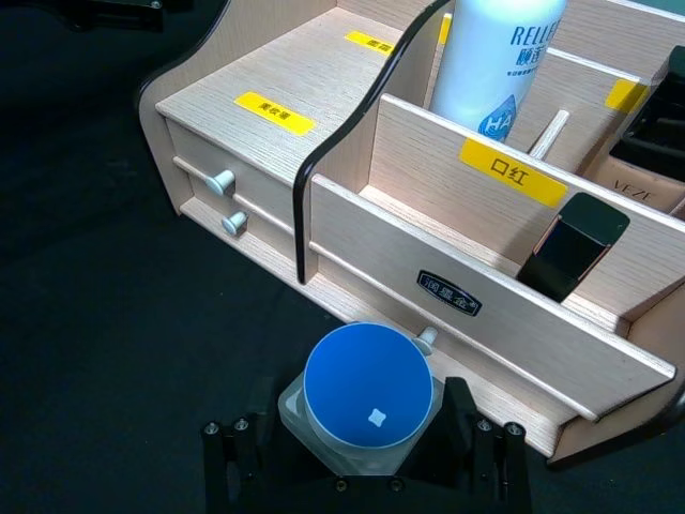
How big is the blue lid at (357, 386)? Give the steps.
Actual size ≈ 5.6 cm
Edges: (304, 386), (431, 386)
Size in the image = 431 − 304 = 127 px
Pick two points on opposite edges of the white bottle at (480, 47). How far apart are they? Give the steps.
Actual size ≈ 4.2 cm
Edges: (450, 34), (536, 72)
Size in the image = √((536 − 450)² + (72 − 34)²) = 94 px
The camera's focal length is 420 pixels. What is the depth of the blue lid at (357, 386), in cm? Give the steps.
Depth = focal length × actual size ÷ size in the image = 420 × 5.6 ÷ 127 = 18.5 cm
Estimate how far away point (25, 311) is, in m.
0.244
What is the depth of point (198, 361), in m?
0.231
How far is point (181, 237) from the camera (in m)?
0.282
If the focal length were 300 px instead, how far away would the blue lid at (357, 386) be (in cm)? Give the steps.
Depth = focal length × actual size ÷ size in the image = 300 × 5.6 ÷ 127 = 13.2 cm
